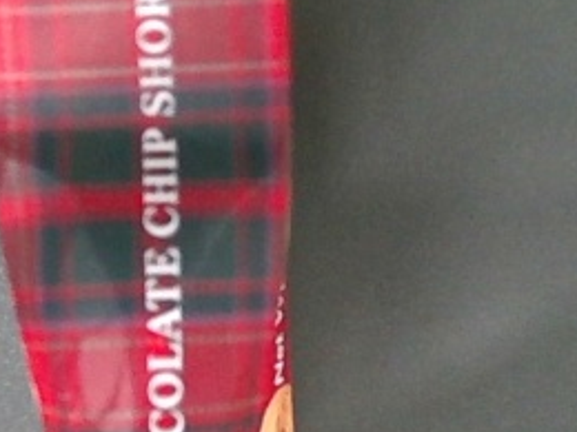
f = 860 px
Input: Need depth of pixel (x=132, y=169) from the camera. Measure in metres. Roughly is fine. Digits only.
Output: 0.10
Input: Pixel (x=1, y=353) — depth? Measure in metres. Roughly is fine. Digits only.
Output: 0.20
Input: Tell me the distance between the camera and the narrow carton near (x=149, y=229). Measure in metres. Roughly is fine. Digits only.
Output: 0.10
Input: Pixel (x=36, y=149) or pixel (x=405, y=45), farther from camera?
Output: pixel (x=405, y=45)
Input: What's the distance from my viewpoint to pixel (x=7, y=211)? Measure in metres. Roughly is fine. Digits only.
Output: 0.10
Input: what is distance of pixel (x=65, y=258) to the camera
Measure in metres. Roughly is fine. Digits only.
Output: 0.10
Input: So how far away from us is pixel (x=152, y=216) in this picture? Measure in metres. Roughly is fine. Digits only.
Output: 0.10
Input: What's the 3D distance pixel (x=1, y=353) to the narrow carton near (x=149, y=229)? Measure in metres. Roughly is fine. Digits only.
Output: 0.11
